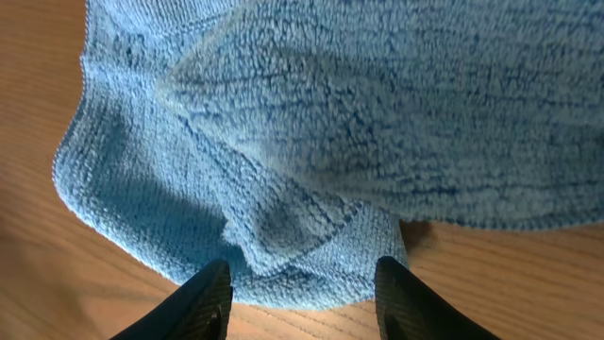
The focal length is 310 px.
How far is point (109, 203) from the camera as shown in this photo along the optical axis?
14.3 centimetres

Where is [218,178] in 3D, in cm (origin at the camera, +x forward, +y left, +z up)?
(13.8, 3.6, -0.4)

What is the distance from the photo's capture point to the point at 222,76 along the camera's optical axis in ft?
0.367

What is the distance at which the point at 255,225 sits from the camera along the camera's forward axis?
0.418 ft

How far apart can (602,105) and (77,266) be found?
0.288 metres

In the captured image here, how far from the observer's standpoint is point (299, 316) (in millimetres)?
162

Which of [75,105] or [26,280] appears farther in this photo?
[26,280]

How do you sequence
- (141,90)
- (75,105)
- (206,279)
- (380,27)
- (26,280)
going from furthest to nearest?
(26,280) → (75,105) → (141,90) → (380,27) → (206,279)

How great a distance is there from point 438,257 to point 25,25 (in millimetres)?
247

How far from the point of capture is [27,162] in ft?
0.654

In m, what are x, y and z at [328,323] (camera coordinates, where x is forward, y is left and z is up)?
(0.158, -0.015, -0.080)

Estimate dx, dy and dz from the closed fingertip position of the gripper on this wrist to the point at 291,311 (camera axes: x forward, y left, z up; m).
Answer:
(0.068, 0.004, -0.041)

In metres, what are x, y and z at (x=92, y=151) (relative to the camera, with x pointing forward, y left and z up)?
(0.146, 0.100, 0.008)

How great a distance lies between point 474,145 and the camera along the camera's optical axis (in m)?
0.105

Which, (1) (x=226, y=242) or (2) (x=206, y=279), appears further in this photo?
(1) (x=226, y=242)

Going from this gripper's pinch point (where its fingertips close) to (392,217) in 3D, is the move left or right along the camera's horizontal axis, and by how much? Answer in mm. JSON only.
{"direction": "right", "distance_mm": 36}

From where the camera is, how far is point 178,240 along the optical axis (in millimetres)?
146

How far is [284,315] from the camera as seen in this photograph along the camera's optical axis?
6.52 inches

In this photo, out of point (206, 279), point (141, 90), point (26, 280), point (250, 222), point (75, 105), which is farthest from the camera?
point (26, 280)

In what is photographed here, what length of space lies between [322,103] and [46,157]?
0.620 feet

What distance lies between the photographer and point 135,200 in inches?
5.83

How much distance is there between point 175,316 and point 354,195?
0.237 ft

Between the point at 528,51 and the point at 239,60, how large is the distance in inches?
3.77

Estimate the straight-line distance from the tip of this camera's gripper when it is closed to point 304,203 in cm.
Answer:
3.4

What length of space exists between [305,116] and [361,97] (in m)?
0.021

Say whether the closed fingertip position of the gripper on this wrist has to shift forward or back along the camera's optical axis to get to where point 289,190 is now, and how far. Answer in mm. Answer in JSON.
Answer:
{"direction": "forward", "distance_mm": 26}

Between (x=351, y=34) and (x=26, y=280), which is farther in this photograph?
(x=26, y=280)
